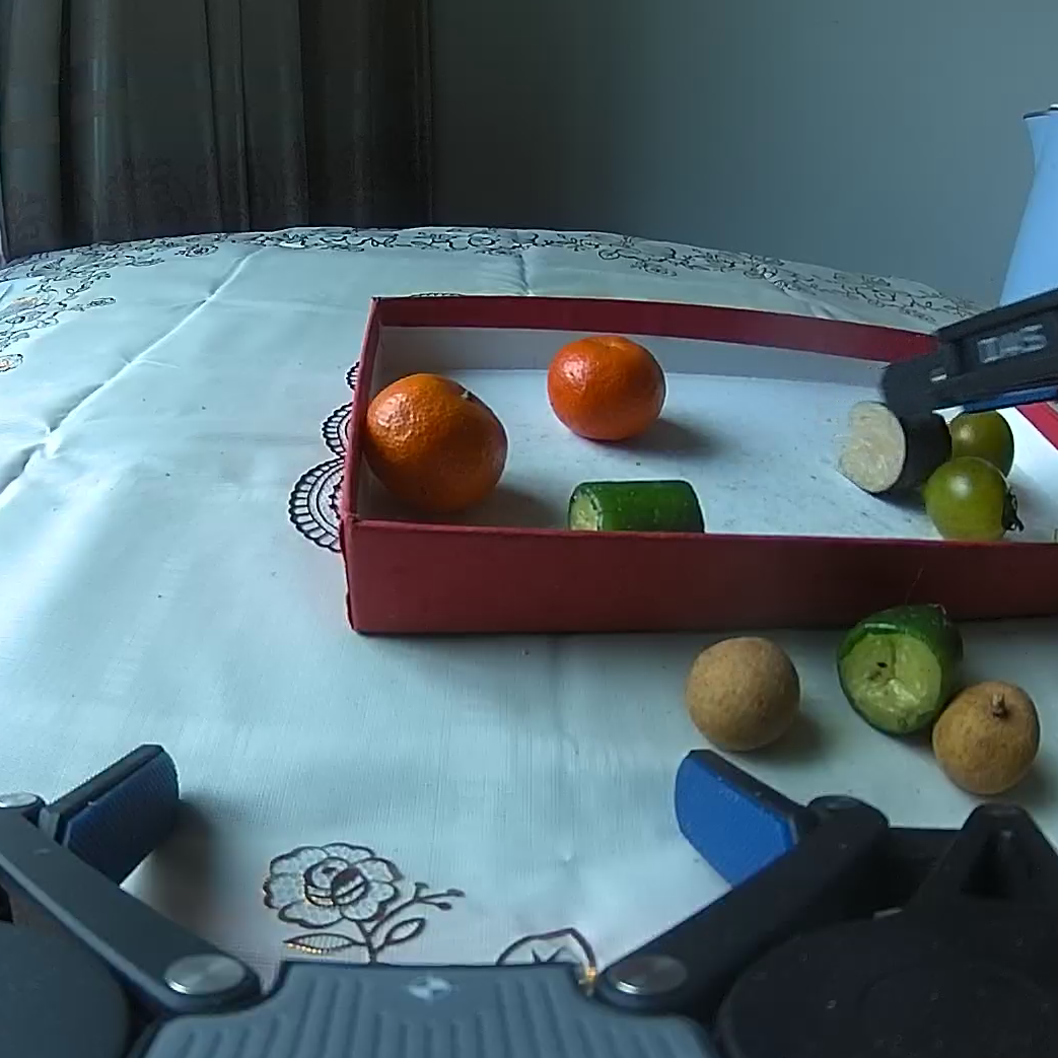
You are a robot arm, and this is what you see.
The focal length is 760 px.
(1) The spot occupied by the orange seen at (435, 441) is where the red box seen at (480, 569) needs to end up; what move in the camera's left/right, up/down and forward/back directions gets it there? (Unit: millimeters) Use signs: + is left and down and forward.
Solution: (+10, -37, +36)
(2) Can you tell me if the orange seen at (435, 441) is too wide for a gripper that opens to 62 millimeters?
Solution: no
